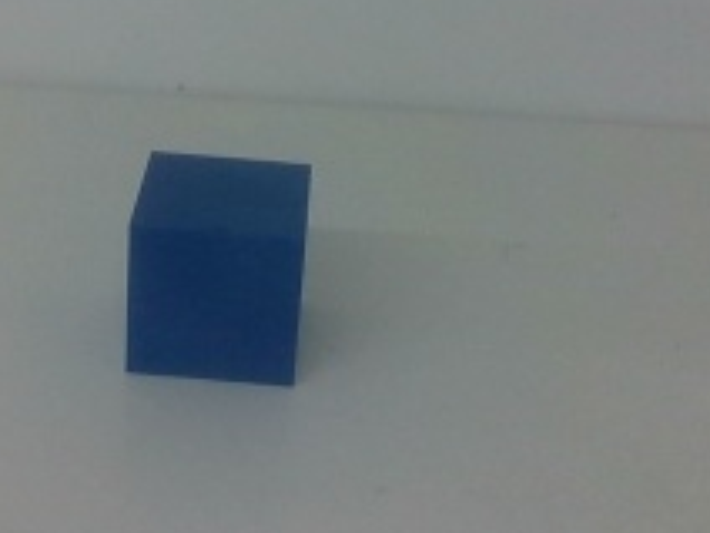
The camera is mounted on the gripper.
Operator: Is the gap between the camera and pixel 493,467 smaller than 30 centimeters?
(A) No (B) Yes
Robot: (A)
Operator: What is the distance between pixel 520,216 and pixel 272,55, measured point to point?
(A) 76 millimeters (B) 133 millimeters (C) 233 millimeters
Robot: (B)
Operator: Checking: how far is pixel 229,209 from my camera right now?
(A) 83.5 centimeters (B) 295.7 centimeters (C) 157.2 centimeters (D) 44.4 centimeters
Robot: (D)
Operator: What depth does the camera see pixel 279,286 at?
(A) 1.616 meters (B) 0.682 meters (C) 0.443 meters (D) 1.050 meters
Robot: (C)
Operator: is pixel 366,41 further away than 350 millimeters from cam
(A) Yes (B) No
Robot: (A)
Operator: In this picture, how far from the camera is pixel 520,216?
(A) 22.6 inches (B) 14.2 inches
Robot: (A)
